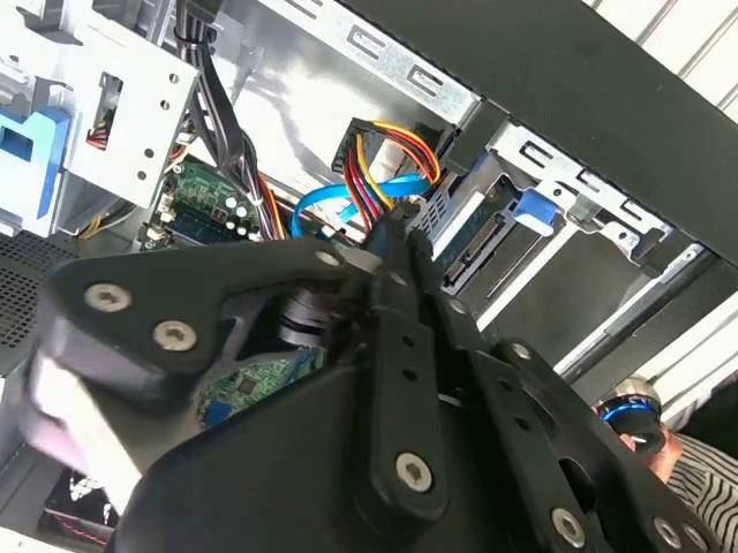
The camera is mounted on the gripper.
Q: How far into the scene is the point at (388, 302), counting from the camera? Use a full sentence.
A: The estimated depth of the point at (388, 302) from the camera is 109 mm.
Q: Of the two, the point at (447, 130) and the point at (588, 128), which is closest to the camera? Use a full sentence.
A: Of the point at (588, 128) and the point at (447, 130), the one nearer the lens is the point at (588, 128).
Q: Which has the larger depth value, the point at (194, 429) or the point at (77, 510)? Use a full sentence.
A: Of the point at (194, 429) and the point at (77, 510), the one sitting further away is the point at (77, 510).
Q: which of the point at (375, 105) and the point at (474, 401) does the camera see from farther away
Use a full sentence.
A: When the point at (375, 105) and the point at (474, 401) are compared by camera distance, the farther is the point at (375, 105).
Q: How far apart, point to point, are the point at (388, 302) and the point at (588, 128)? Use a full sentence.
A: The real-world distance between the point at (388, 302) and the point at (588, 128) is approximately 96 mm.
